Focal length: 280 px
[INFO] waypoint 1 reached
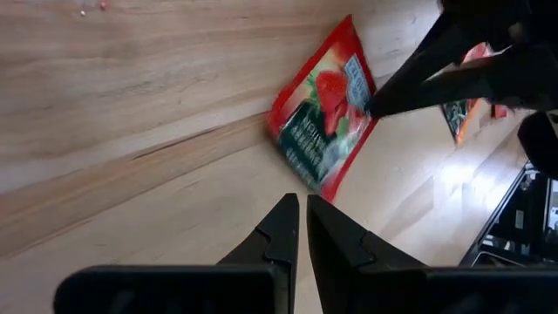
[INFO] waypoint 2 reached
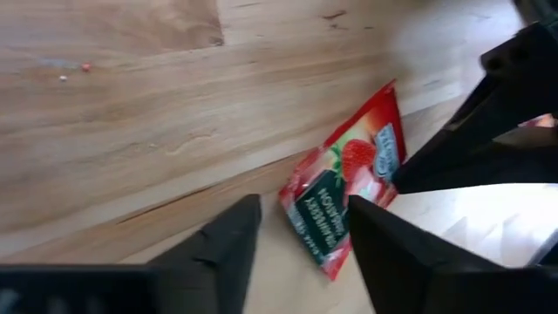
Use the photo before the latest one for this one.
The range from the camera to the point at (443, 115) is 24 cm.
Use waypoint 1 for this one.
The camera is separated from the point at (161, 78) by 9 cm.
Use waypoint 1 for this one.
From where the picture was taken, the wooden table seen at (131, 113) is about 9 cm away.
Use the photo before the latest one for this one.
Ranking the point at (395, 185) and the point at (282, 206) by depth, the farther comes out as the point at (395, 185).
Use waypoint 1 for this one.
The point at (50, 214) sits 8 cm from the camera.
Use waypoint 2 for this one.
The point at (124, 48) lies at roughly 7 cm from the camera.
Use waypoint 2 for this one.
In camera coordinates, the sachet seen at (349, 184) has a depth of 12 cm.
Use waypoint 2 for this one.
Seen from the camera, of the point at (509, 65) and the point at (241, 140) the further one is the point at (509, 65).
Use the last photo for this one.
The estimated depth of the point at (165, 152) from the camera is 8 cm.
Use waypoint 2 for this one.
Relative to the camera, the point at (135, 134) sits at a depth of 8 cm.
